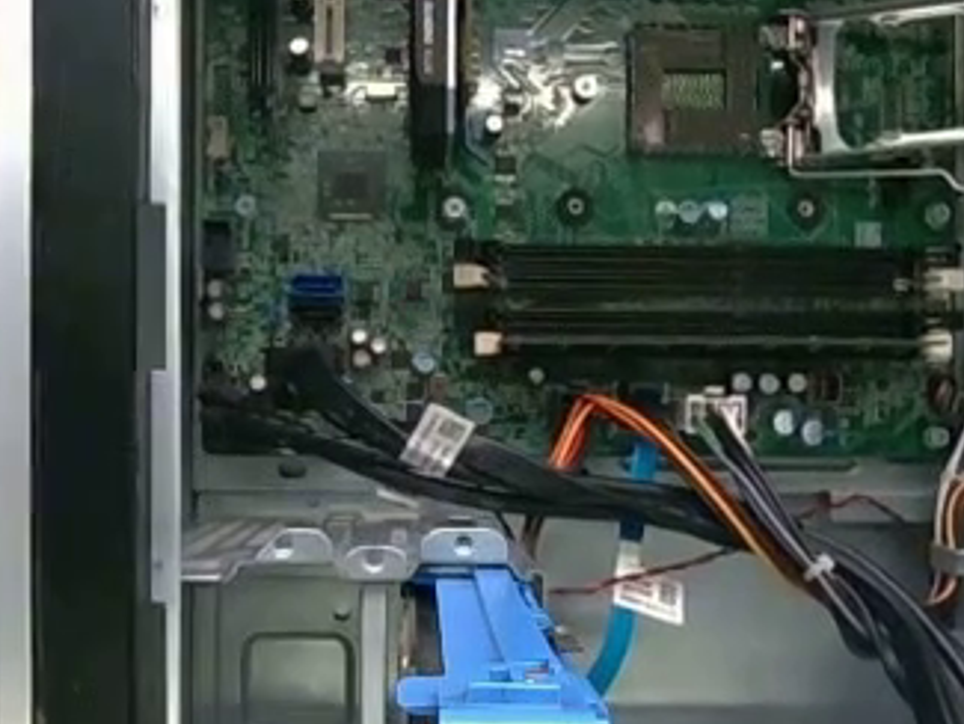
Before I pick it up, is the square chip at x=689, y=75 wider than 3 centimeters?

yes

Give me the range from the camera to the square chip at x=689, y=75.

Somewhere near 378 millimeters.

